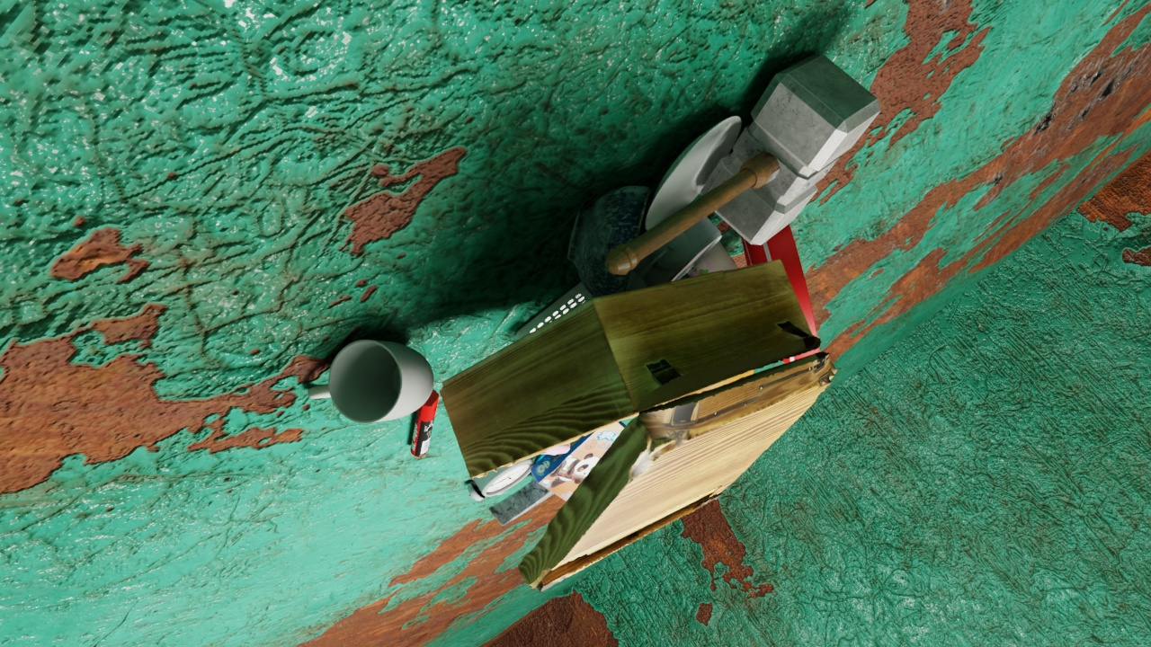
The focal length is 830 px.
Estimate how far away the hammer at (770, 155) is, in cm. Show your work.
Opposite edges: (822, 55), (618, 275)
Actual size across the view ~ 26.2 cm
Size in pixels = sqrt((822 - 618)**2 + (275 - 55)**2) = 300 px
Depth = focal length * actual size / size in pixels = 830 * 26.2 / 300 = 72.5 cm
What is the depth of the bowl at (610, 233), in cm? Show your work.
Opposite edges: (624, 186), (594, 296)
Actual size across the view ~ 10.4 cm
Size in pixels = sqrt((624 - 594)**2 + (296 - 186)**2) = 114 px
Depth = focal length * actual size / size in pixels = 830 * 10.4 / 114 = 75.7 cm
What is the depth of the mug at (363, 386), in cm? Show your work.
Opposite edges: (309, 390), (433, 390)
Actual size across the view ~ 11.2 cm
Size in pixels = 433 - 309 = 124 px
Depth = focal length * actual size / size in pixels = 830 * 11.2 / 124 = 75.0 cm
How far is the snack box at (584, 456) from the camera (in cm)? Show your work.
Opposite edges: (618, 422), (557, 496)
Actual size across the view ~ 14.7 cm
Size in pixels = sqrt((618 - 557)**2 + (496 - 422)**2) = 96 px
Depth = focal length * actual size / size in pixels = 830 * 14.7 / 96 = 127.1 cm
